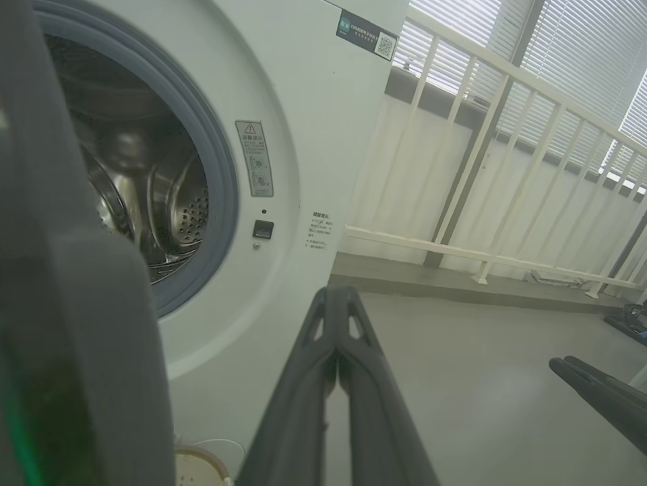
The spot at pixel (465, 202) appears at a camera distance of 5.2 feet.
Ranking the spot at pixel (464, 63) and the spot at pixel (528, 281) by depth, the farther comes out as the spot at pixel (528, 281).
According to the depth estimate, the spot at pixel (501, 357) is 3.9 feet from the camera.
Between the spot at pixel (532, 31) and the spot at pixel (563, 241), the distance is 3.6 feet.
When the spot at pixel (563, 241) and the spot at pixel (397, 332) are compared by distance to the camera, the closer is the spot at pixel (397, 332).
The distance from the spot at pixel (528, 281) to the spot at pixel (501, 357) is 2.9 feet.
